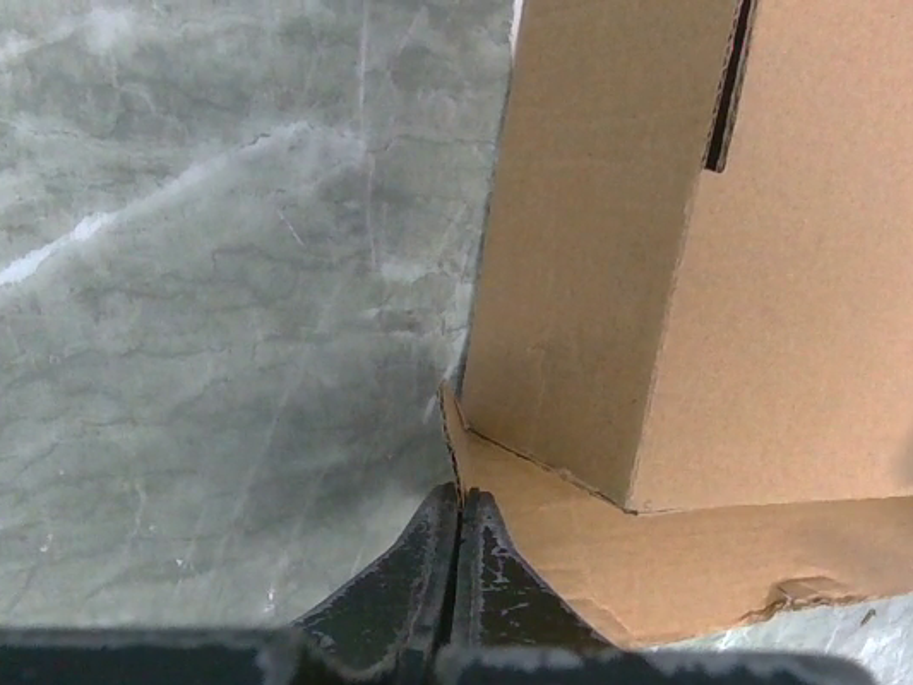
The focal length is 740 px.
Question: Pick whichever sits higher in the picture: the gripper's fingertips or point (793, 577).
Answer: The gripper's fingertips are higher in the picture.

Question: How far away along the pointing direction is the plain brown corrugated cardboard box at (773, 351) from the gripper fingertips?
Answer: Estimated 2 centimeters.

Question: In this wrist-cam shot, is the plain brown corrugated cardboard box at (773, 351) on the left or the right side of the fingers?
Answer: Going by the photo, right.

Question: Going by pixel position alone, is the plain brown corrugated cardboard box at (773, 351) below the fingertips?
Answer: No.

